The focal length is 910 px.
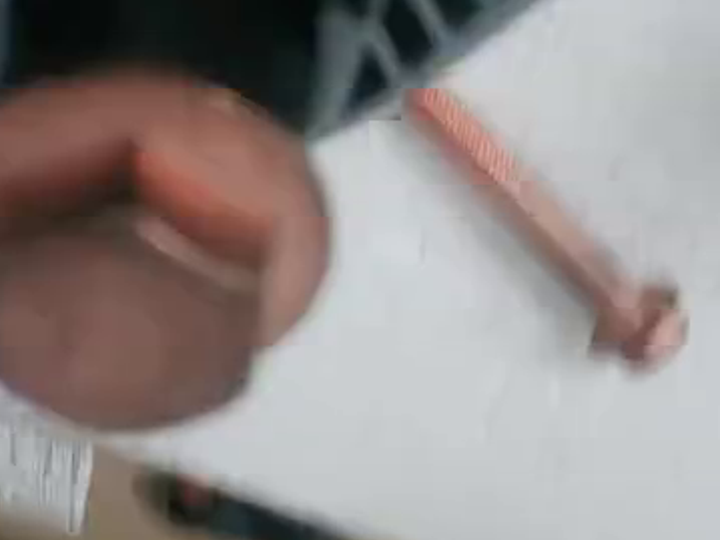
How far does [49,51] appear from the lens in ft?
0.262

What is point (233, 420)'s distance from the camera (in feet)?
1.136

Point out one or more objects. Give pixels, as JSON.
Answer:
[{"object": "loose copper bolt", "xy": [540, 221]}]

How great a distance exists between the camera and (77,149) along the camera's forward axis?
0.218 feet

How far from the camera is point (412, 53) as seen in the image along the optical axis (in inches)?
3.39

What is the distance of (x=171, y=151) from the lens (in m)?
0.066
